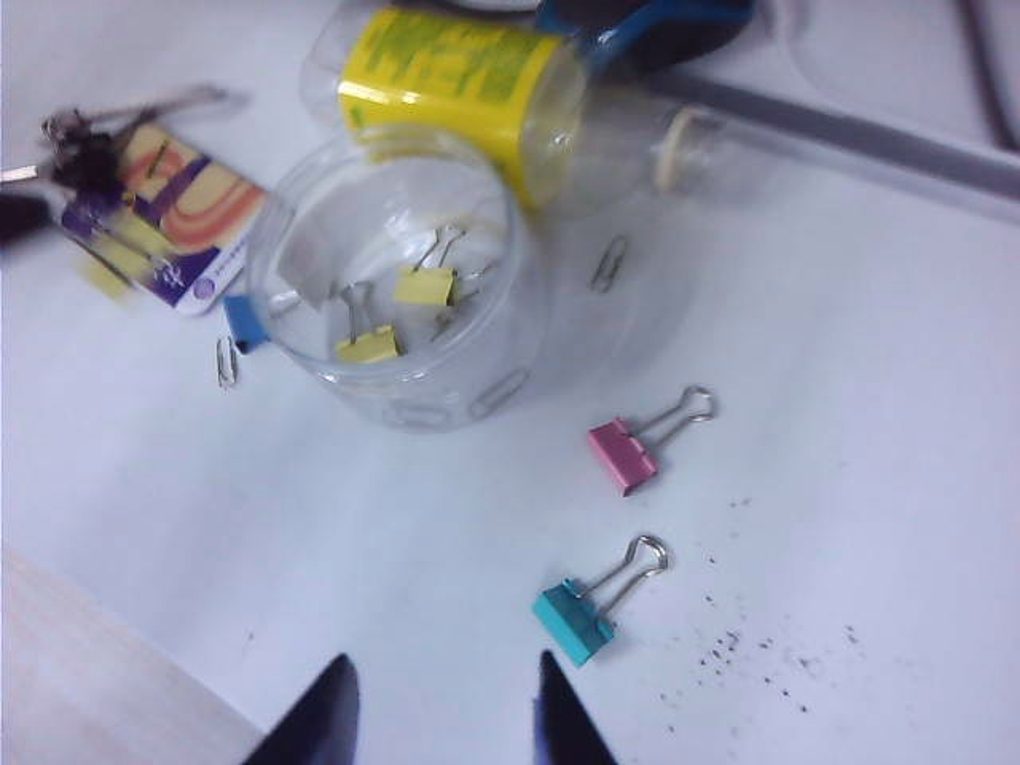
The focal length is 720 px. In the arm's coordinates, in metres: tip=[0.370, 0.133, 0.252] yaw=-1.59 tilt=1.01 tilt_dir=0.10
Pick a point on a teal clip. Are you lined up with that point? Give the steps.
Teal clip: pixel (579, 625)
Going straight down, the gripper lands at: (589, 705)
Error right in the picture ≈ -0.001 m
Error up in the picture ≈ 0.024 m
Picture right, in the arm's axes = (cos(yaw), sin(yaw)) = (cos(-1.59), sin(-1.59)) = (-0.019, -1.000)
Picture up, in the arm's axes = (-sin(yaw), cos(yaw)) = (1.000, -0.019)
Move = error right × picture right + error up × picture up = -0.001 × (-0.019, -1.000) + 0.024 × (1.000, -0.019) = (0.024, 0.001) m
Goal = tip + move = (0.370, 0.133) + (0.024, 0.001) = (0.394, 0.134) m
Length of the move = √(0.024² + 0.001²) = 0.024 m
Lined up (within 0.02 m)? 0.024 ≥ 0.02, so no
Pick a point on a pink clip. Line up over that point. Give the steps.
Pink clip: pixel (617, 447)
Going straight down, the gripper lands at: (589, 705)
Error right in the picture ≈ 0.013 m
Error up in the picture ≈ 0.086 m
Picture right, in the arm's axes = (cos(yaw), sin(yaw)) = (cos(-1.59), sin(-1.59)) = (-0.019, -1.000)
Picture up, in the arm's axes = (-sin(yaw), cos(yaw)) = (1.000, -0.019)
Move = error right × picture right + error up × picture up = 0.013 × (-0.019, -1.000) + 0.086 × (1.000, -0.019) = (0.086, -0.015) m
Goal = tip + move = (0.370, 0.133) + (0.086, -0.015) = (0.456, 0.118) m
Length of the move = √(0.086² + (-0.015)²) = 0.087 m
Lined up already (within 0.02 m)? 0.087 ≥ 0.02, so no
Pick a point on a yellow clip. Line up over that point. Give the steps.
Yellow clip: pixel (419, 286)
Going straight down, the gripper lands at: (589, 705)
Error right in the picture ≈ -0.065 m
Error up in the picture ≈ 0.157 m
Picture right, in the arm's axes = (cos(yaw), sin(yaw)) = (cos(-1.59), sin(-1.59)) = (-0.019, -1.000)
Picture up, in the arm's axes = (-sin(yaw), cos(yaw)) = (1.000, -0.019)
Move = error right × picture right + error up × picture up = -0.065 × (-0.019, -1.000) + 0.157 × (1.000, -0.019) = (0.158, 0.062) m
Goal = tip + move = (0.370, 0.133) + (0.158, 0.062) = (0.528, 0.195) m
Length of the move = √(0.158² + 0.062²) = 0.170 m
Lined up already (within 0.02 m)? 0.170 ≥ 0.02, so no
